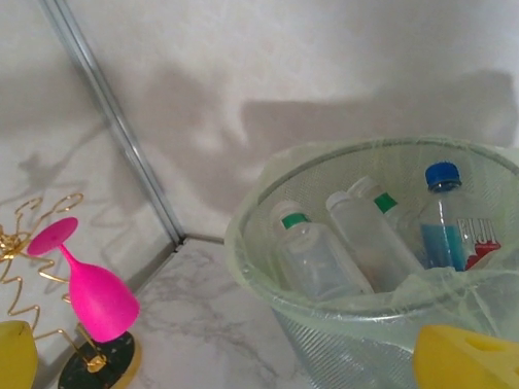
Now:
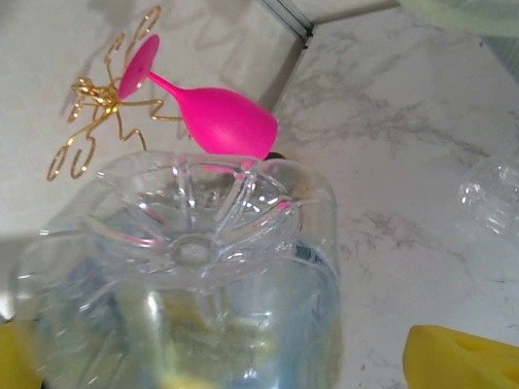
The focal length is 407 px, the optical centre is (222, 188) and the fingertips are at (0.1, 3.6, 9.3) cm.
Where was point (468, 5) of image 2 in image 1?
[256, 288]
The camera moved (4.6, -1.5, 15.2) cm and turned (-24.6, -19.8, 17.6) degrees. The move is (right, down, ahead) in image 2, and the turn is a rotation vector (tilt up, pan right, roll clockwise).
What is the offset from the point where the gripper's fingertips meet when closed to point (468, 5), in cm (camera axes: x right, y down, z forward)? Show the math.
In image 1: (256, 288)
Lens distortion: small
Corrected for the turn = (256, 288) rotated by (24.6, 19.8, -17.6) degrees = (412, 72)
Disparity in y = 72 − 5 = 67 px
Pixels from centre = 72 − 188 = -116 px
Depth = (focal length × move down − pixels from centre × move ahead) / disparity = (407 × (-1.5) − (-116) × 15.2) / 67 = (-610.5 − (-1763.2)) / 67 = 1152.7 / 67 = 17.2 cm
Right of the camera = (x − centre x) × depth / focal length = (468 − 222) × 17.2 / 407 = 10.4 cm
Down from the camera = (y − centre y) × depth / focal length = (5 − 188) × 17.2 / 407 = -7.7 cm
From the fingertips = (right, down, depth) − fingertips = (10.4, -7.7, 17.2) − (0.1, 3.6, 9.3) = (10.3, -11.3, 7.9) cm
Between the fingers? no
